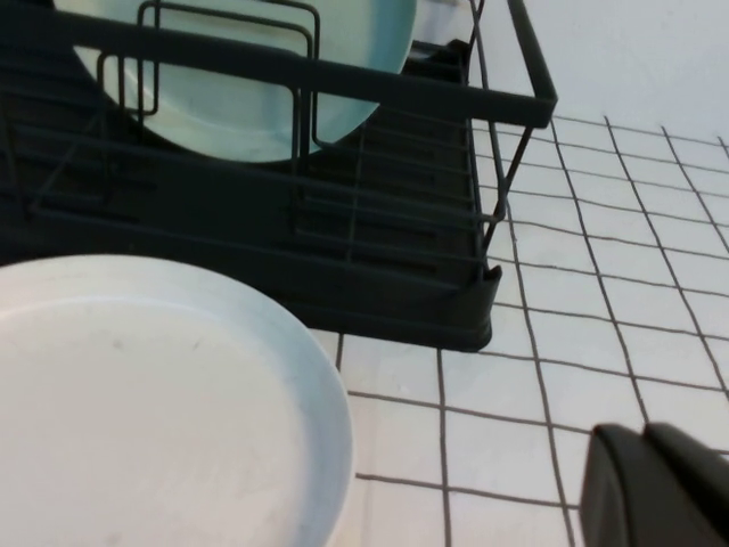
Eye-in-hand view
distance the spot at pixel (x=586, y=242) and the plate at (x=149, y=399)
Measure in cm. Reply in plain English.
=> roughly 30.0 centimetres
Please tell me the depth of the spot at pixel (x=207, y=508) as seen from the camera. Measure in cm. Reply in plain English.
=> About 27.0 centimetres from the camera.
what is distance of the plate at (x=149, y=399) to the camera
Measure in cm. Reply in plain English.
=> 30.1 centimetres or so.
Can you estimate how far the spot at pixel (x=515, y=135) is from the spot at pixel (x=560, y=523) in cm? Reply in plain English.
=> That's roughly 32.9 centimetres.
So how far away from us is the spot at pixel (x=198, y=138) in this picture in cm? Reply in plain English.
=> Estimated at 41.3 centimetres.
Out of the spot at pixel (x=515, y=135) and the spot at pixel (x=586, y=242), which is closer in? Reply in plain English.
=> It's the spot at pixel (x=586, y=242).
